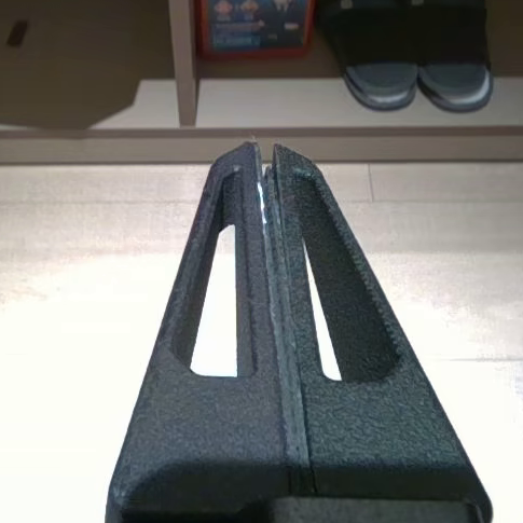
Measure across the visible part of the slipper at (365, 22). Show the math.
True span: about 10.3 cm
Edge pixels: (321, 32), (404, 14)
Span in pixels = sqrt((404 - 321)^2 + (32 - 14)^2) = 85 px
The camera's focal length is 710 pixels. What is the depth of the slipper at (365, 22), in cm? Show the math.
Depth = focal length * true span / span in pixels = 710 * 10.3 / 85 = 86.0 cm
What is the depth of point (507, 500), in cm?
66.1
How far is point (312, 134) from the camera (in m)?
0.817
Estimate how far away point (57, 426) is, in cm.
70.8
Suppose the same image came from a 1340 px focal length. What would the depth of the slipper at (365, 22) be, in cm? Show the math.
Depth = focal length * true span / span in pixels = 1340 * 10.3 / 85 = 162.4 cm
